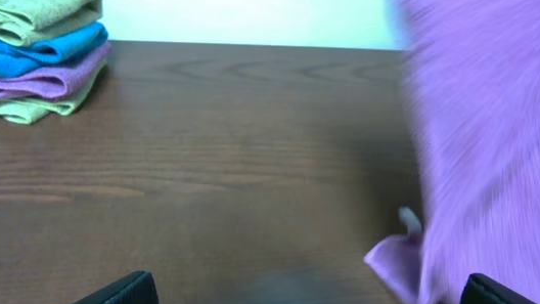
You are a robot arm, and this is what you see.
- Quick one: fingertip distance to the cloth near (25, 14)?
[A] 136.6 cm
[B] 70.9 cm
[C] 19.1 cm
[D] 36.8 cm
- [D] 36.8 cm
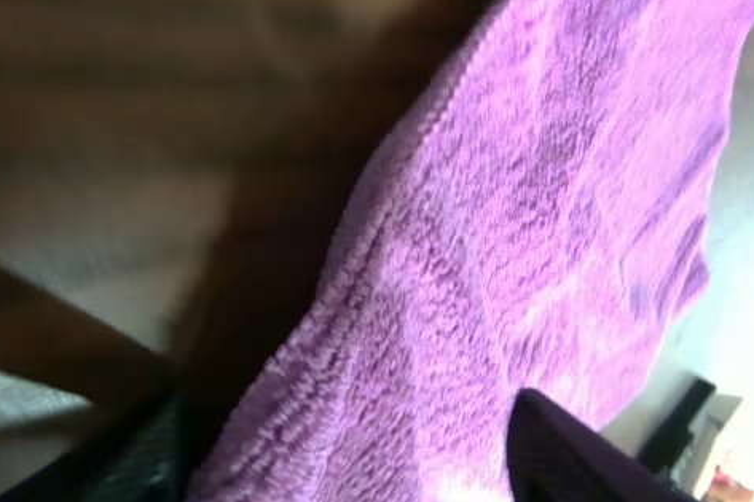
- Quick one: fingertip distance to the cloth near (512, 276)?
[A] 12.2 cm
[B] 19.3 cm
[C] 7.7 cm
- [C] 7.7 cm
